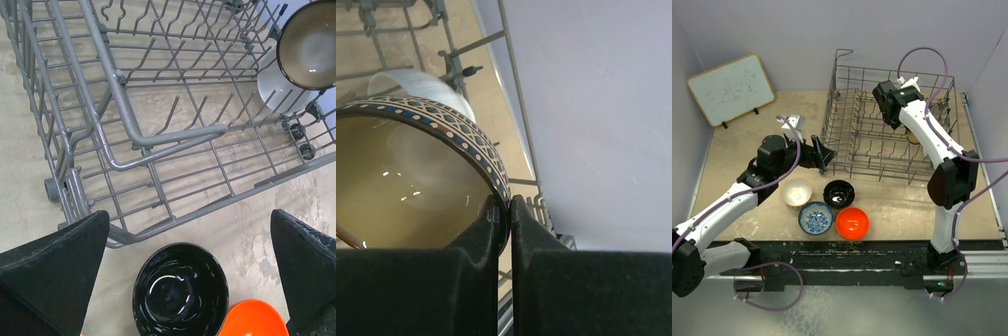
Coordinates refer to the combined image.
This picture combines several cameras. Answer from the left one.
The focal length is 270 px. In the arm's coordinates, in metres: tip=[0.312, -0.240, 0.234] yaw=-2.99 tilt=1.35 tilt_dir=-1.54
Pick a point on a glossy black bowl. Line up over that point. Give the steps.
Glossy black bowl: at (180, 288)
Spot straight below the gripper: (105, 267)
Gap right in the picture ≈ 0.091 m
Gap up in the picture ≈ -0.020 m
Picture right, in the arm's axes = (cos(yaw), sin(yaw)) = (cos(-2.99), sin(-2.99)) = (-0.989, -0.151)
Picture up, in the arm's axes = (-sin(yaw), cos(yaw)) = (0.151, -0.989)
Move = gap right * picture right + gap up * picture up = 0.091 * (-0.989, -0.151) + (-0.020) * (0.151, -0.989) = (-0.093, 0.006) m
New position = tip + move = (0.312, -0.240) + (-0.093, 0.006) = (0.219, -0.234) m
Length of the move = sqrt((-0.093)^2 + 0.006^2) = 0.093 m
Lined up already (within 0.02 m)? 0.093 >= 0.02, so no
